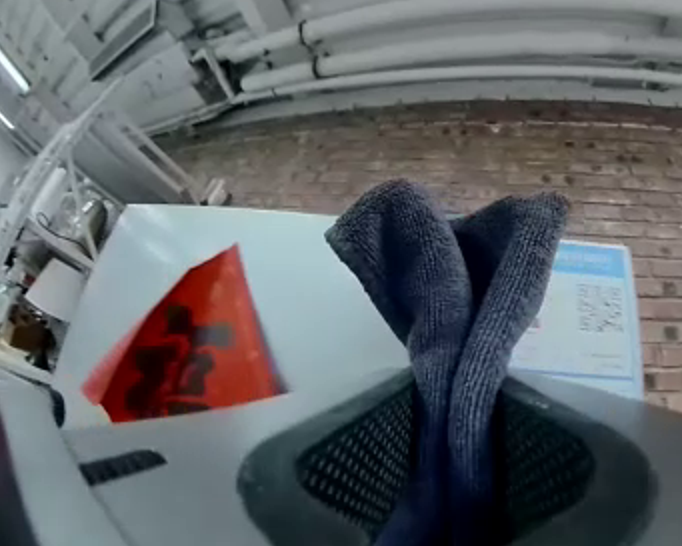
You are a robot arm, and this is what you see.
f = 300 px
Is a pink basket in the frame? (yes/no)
no
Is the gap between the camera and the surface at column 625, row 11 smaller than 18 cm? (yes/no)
no
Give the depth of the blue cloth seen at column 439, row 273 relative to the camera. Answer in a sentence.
It's about 9.3 cm away.
